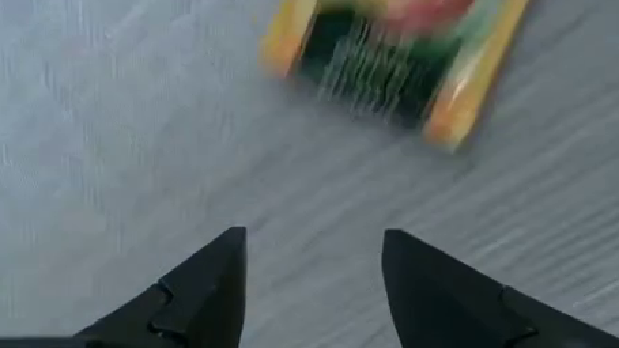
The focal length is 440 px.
Give the depth of the spot at (554, 275) relative to the camera. (Unit: millimetres) Digits only.
Answer:
149
Guess how far the spot at (369, 150) is from the lens. (Unit: millimetres) Digits only.
Answer:
147
what is distance of the spot at (327, 220) to the camera
(Unit: millimetres) Digits only.
Answer:
152
Give an estimate of the distance between the spot at (327, 220) and the spot at (369, 150). (Unit: millimetres) Digits only.
Answer:
28
